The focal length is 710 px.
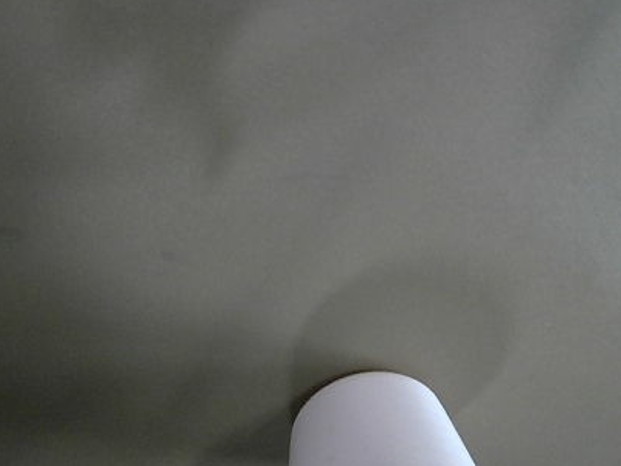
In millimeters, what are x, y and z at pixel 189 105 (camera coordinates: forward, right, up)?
(182, -31, 33)

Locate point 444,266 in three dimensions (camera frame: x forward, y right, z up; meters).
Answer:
(0.222, 0.042, -0.011)

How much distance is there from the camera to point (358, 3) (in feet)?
0.560

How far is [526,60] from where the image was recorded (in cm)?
18.4

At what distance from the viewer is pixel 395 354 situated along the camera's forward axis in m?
0.242

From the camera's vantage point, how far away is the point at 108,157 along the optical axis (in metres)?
0.188

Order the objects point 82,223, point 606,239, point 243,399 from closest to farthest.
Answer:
point 82,223 < point 606,239 < point 243,399

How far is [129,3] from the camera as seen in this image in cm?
16.5

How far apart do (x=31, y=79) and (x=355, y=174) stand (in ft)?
0.286

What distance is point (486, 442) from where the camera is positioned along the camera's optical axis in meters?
0.274

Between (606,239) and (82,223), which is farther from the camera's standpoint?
(606,239)

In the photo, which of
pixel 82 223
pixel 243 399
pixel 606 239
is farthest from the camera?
pixel 243 399

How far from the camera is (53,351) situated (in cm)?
22.6

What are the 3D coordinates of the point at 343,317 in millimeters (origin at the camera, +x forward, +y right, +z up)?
(230, 11, -27)

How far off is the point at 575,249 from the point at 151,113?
136 millimetres

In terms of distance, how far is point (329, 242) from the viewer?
212mm

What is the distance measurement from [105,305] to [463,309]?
11.3 cm

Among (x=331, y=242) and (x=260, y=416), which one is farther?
(x=260, y=416)

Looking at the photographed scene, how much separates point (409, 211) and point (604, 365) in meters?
0.106

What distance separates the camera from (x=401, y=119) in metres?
0.190

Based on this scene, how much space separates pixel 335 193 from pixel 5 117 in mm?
88

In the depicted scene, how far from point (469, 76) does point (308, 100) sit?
43mm
